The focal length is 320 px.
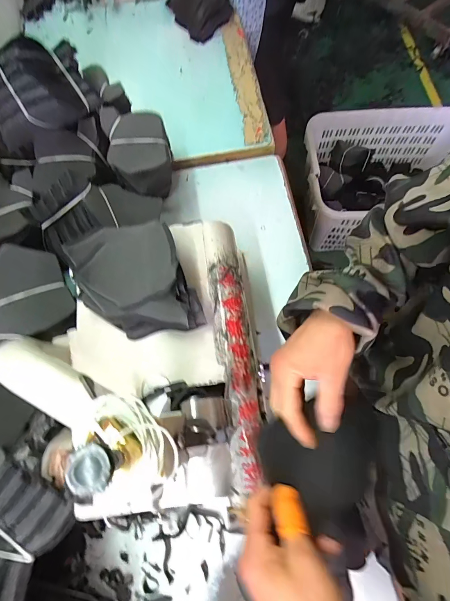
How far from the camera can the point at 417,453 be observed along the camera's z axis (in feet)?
0.981

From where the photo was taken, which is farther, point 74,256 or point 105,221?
point 105,221

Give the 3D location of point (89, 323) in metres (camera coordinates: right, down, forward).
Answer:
(-0.173, 0.029, 0.405)

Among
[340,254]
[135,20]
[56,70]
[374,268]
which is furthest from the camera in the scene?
[340,254]

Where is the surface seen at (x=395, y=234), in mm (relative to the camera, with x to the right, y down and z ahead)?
(167, -64, 312)

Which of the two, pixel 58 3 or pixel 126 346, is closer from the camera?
pixel 126 346

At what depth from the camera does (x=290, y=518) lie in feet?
0.883

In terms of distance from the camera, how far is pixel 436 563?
0.273 metres

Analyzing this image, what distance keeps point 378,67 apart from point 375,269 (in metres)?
2.539

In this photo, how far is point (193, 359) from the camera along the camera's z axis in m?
0.384

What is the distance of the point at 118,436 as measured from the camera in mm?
185

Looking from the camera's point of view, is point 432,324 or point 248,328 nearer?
point 432,324

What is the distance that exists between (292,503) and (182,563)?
0.897ft

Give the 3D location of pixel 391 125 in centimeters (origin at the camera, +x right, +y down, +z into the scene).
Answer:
(71.3, -74.8, 136.2)

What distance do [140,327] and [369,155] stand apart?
1447mm

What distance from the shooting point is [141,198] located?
1.733 feet

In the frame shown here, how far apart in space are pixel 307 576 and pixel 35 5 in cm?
120.6

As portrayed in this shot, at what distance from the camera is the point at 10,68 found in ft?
1.496

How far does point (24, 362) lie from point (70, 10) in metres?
0.946

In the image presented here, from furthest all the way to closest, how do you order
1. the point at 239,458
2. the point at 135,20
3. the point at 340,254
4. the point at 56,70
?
the point at 340,254 → the point at 135,20 → the point at 56,70 → the point at 239,458

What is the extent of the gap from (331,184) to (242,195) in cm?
83.5

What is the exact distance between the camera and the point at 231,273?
1.399 ft

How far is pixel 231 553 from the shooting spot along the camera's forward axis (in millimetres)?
438
